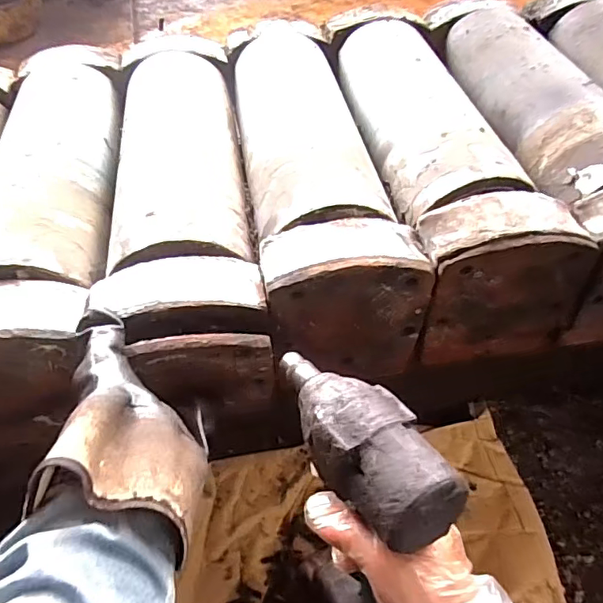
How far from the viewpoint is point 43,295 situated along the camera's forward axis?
1.548ft

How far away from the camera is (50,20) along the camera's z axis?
2.04 meters

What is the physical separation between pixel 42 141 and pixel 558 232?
57.3 cm

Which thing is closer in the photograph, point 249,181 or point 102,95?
point 249,181

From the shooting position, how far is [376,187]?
21.85 inches

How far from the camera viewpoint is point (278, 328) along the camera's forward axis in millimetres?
502

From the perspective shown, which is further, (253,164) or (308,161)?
(253,164)

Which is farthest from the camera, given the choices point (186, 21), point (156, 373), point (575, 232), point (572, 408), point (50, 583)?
point (186, 21)

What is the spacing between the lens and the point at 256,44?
784 millimetres

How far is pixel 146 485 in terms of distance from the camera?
0.30 m

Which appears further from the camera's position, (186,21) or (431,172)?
(186,21)

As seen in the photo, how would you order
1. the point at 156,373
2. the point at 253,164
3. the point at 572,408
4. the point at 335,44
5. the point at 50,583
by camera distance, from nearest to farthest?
the point at 50,583 < the point at 156,373 < the point at 253,164 < the point at 335,44 < the point at 572,408

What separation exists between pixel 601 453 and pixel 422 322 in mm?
552

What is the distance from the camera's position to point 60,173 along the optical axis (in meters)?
0.58

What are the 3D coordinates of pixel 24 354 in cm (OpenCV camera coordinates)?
(-24.1, 4.6, 45.0)

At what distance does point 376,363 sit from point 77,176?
40.2 cm

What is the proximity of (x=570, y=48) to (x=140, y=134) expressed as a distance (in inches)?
25.71

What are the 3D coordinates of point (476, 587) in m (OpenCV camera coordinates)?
(0.103, 0.168, 0.305)

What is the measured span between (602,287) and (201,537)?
62.8cm

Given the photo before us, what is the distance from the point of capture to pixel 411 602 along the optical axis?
0.29m

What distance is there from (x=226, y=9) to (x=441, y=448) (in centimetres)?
204.0

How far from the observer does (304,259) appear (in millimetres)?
476

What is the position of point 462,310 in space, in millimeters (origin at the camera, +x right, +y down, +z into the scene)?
(163, 9, 524)
